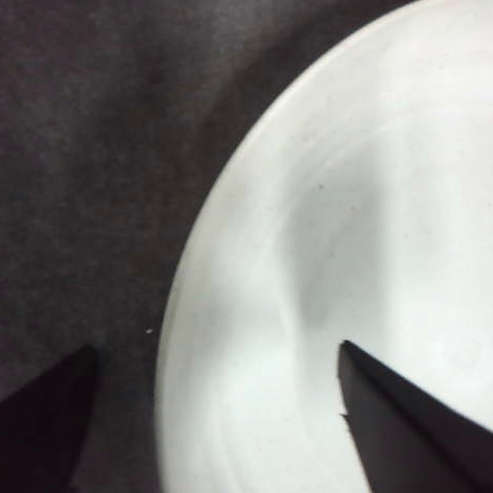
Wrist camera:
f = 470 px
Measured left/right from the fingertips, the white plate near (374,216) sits 4.5 centimeters to the right.
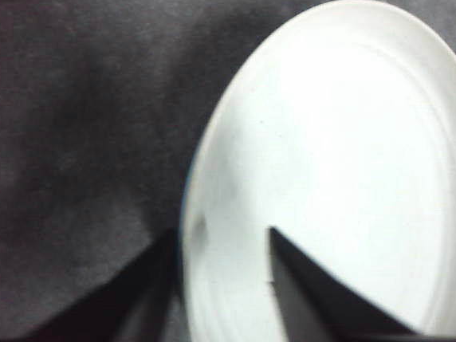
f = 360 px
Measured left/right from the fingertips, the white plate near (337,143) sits 5.7 centimeters to the right.
